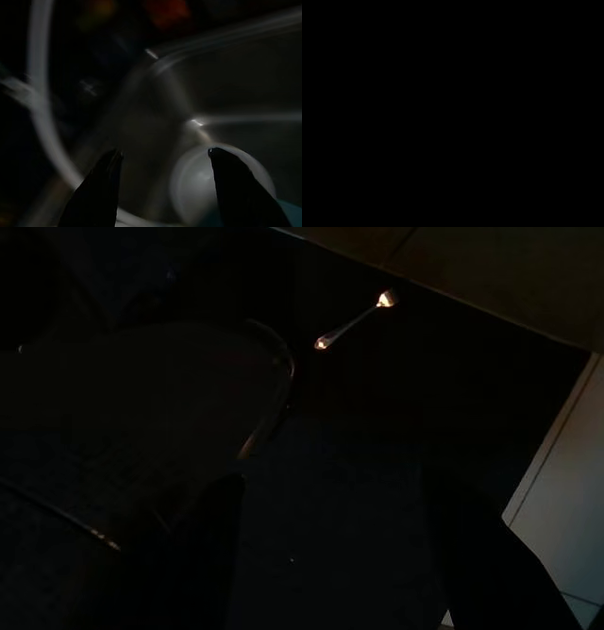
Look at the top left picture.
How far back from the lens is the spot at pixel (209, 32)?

Approx. 19.5 in

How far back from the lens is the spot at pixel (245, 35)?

Approx. 17.7 in

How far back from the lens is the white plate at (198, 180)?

Approx. 17.7 in

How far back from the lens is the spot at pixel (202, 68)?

Approx. 20.7 in

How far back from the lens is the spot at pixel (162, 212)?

Approx. 18.6 in

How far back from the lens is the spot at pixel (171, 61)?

Approx. 20.4 in

